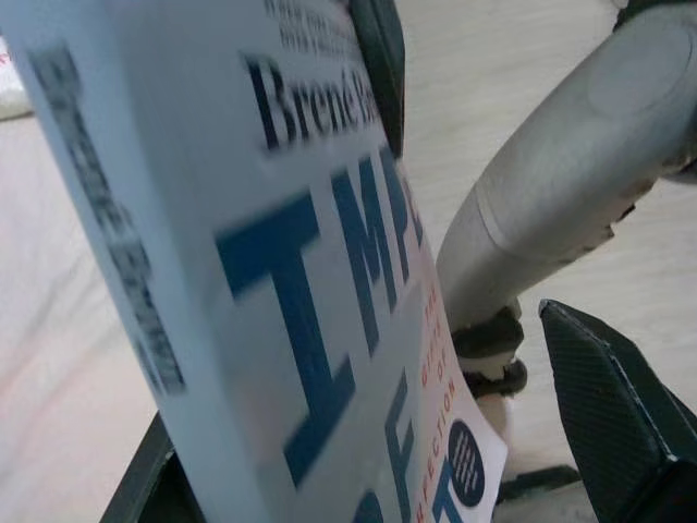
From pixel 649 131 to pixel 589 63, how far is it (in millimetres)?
59

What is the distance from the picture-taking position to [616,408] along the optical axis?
7.5cm

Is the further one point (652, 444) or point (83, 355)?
point (83, 355)

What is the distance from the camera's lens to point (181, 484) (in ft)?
0.209

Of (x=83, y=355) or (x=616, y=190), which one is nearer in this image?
(x=616, y=190)

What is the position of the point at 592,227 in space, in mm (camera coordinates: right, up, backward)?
(158, 22, -290)

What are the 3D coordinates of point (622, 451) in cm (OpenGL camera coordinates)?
(4.4, -3.1, -7.2)

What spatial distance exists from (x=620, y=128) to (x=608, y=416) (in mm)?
229

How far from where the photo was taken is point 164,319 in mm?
55

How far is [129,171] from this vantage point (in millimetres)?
52

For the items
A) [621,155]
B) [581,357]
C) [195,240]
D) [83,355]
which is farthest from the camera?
[83,355]

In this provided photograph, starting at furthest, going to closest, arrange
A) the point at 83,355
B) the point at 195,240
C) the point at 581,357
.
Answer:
the point at 83,355 → the point at 581,357 → the point at 195,240

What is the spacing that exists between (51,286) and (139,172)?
67.4 centimetres

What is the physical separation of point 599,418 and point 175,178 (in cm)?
8.1

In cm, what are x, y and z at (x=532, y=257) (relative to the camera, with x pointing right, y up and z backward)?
(12.9, 0.2, -31.8)

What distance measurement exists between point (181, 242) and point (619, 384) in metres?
0.073

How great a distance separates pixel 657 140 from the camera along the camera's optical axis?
248 millimetres

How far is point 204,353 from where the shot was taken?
0.056 meters

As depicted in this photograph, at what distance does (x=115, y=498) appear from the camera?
6.2 cm

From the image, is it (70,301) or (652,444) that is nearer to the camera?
(652,444)

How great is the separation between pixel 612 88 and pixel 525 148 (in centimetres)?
5.8

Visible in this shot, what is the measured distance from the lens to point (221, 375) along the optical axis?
0.058 meters

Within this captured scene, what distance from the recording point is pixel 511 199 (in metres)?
0.302
